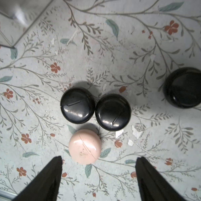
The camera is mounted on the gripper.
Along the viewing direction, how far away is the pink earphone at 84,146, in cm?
16.0

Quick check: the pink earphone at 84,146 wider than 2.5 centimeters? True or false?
true

